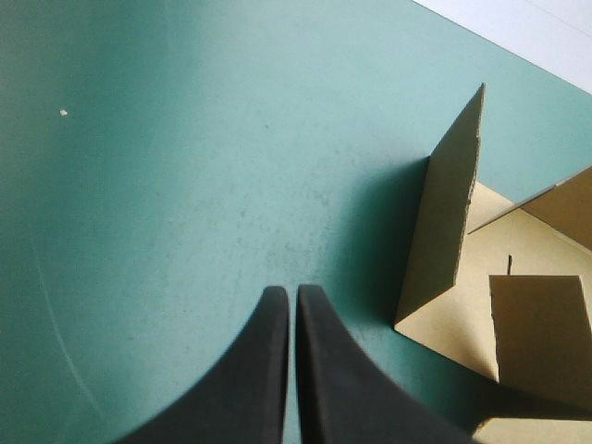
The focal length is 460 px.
Give me the direct distance from the teal-green cover at 167,167 to pixel 168,215. Answer in a sentence.
It's about 3.9 centimetres.
Give me the direct distance from pixel 526,223 to pixel 527,79. Answer in a sentence.
It's about 24.8 centimetres.
Give me the direct distance from pixel 358,204 to pixel 239,115. Answer in a sentence.
It's about 13.2 centimetres.
Give me the direct distance from pixel 106,315 to pixel 70,253. Answer in a sentence.
It's about 4.7 centimetres.
which is nearer, the teal-green cover at 167,167 or pixel 106,315
Tell me briefly.
Pixel 106,315.
Pixel 70,253 further away than pixel 239,115?
Nope
depth of pixel 527,79
Tell me briefly.
60.8 centimetres from the camera.
Less than 30 centimetres from the camera: is that where pixel 526,223 is?
Nope
